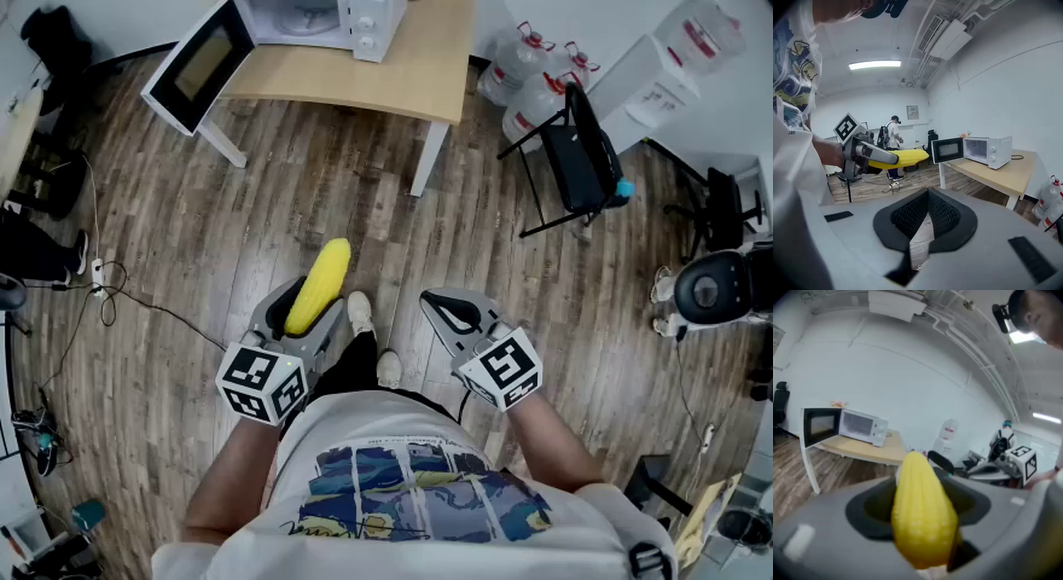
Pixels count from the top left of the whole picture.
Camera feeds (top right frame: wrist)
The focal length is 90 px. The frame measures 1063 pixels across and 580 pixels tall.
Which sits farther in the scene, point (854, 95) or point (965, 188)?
point (854, 95)

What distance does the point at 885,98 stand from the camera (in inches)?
111.68

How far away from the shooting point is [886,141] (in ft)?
6.250

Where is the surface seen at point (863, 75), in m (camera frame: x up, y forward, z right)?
(2.114, 2.024, -1.733)

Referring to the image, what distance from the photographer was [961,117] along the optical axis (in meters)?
1.774

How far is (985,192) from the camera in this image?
1.072 metres

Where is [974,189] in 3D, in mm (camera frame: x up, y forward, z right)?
(-813, 1238, 1004)

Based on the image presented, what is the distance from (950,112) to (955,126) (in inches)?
16.86

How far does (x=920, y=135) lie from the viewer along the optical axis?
335.2 cm

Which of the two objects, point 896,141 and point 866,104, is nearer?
point 896,141

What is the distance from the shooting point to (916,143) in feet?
8.792

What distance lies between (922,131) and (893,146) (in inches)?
66.34

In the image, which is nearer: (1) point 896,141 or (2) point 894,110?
(1) point 896,141

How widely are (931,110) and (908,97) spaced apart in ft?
3.379

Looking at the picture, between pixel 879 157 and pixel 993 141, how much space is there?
2.289 ft

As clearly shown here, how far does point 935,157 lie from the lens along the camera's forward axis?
84.3cm

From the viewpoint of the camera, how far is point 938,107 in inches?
102.34
